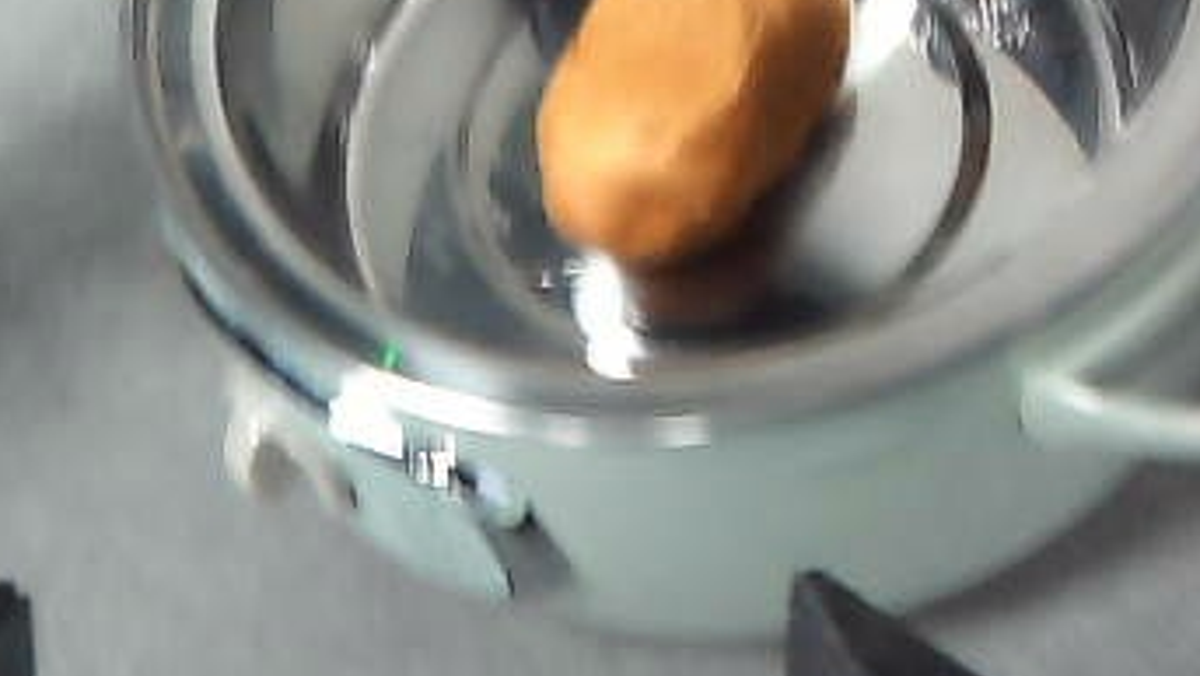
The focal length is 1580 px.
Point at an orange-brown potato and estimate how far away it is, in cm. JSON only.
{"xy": [697, 78], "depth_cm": 34.5}
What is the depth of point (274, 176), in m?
0.36
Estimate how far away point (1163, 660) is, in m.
0.36
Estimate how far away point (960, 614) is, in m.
0.37
